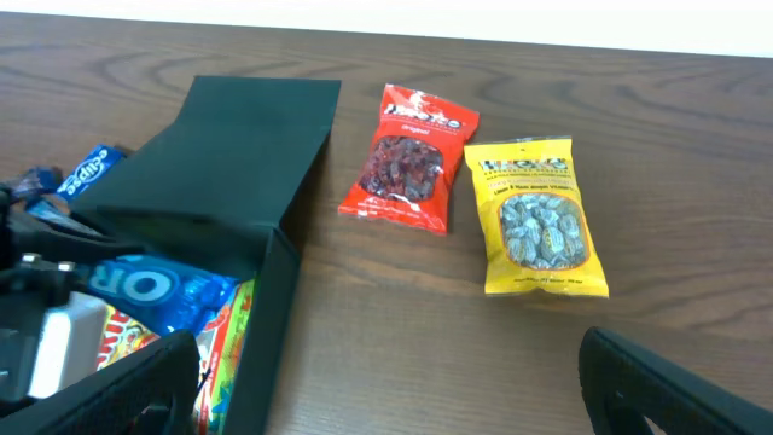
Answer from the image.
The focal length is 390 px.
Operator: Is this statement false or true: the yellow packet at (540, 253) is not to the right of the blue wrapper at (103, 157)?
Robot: false
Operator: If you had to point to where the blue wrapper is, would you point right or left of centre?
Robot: left
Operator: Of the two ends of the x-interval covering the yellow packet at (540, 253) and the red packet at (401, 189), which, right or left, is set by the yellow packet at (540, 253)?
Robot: right
